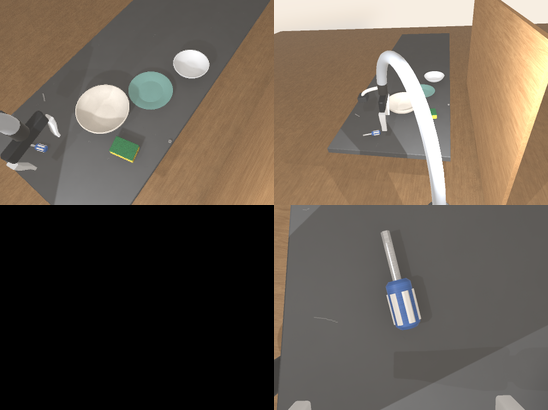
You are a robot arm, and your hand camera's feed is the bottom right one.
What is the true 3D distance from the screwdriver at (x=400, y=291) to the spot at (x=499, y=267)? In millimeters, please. Somewhere around 93 mm.
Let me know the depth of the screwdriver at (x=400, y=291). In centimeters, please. Depth: 18.1 cm.
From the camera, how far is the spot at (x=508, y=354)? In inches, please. About 8.5 in from the camera.
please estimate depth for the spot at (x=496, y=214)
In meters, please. About 0.199 m from the camera.
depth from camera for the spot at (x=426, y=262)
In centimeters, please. Maybe 20.1 cm.
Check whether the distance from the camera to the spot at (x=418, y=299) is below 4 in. No.
